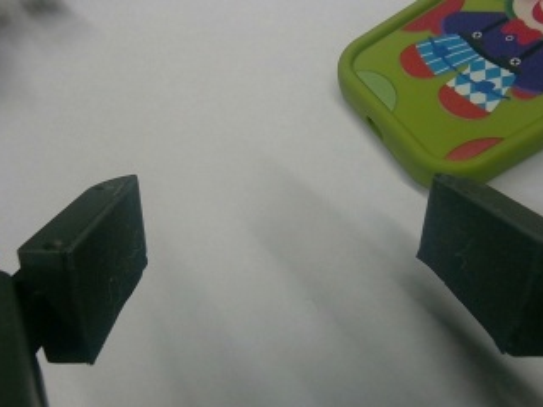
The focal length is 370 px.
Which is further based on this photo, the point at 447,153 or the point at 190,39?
the point at 190,39

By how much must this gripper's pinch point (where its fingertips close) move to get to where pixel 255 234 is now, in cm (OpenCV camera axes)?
(-1.0, 0.3, 2.5)

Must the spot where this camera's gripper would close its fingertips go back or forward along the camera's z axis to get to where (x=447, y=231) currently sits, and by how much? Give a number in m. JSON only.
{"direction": "back", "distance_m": 0.023}

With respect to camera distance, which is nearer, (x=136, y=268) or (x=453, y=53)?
(x=136, y=268)

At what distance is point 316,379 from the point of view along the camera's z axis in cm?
10.7

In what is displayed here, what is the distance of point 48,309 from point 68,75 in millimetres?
223

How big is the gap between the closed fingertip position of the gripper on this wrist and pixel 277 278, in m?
0.022

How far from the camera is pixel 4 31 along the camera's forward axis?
31.3cm

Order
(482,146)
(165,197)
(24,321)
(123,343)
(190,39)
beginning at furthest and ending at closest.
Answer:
(190,39)
(165,197)
(123,343)
(482,146)
(24,321)

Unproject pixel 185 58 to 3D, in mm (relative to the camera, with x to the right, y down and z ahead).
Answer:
(-48, -80, 202)

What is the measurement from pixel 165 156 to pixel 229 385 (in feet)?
0.347

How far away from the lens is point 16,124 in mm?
239

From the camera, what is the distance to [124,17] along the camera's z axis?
0.247m

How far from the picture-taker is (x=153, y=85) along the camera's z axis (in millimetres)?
202

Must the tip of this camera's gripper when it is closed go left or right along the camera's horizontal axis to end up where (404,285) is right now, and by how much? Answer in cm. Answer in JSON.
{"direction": "right", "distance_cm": 3.5}

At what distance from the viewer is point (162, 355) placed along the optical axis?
5.08 inches

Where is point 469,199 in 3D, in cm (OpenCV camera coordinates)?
(4.3, -0.1, 8.2)

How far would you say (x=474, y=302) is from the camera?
82mm

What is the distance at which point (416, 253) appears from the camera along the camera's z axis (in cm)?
11.5

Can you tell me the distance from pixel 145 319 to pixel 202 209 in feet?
0.159

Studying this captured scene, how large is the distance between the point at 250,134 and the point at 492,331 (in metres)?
0.114

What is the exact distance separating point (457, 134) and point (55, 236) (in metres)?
0.118

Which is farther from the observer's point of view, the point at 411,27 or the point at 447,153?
the point at 411,27

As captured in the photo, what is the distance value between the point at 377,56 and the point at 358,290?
92mm

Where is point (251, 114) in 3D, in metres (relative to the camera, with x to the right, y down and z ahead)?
(-0.009, -0.040, 0.165)

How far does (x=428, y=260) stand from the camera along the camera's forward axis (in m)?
0.109

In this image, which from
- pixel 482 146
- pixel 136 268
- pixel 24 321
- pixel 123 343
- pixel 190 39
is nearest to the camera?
pixel 24 321
